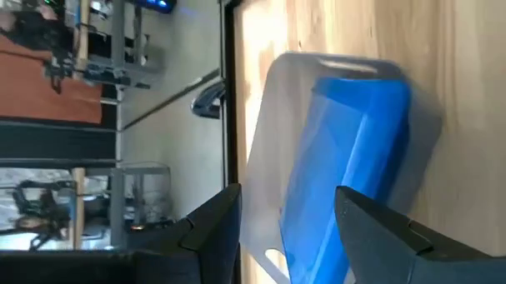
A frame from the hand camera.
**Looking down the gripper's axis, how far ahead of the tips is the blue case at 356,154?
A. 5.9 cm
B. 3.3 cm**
A

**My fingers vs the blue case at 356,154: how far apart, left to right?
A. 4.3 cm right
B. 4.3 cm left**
A

